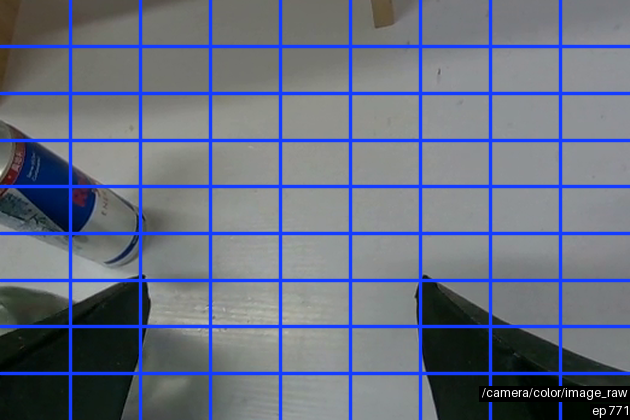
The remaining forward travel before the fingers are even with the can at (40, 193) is 10.6 cm.
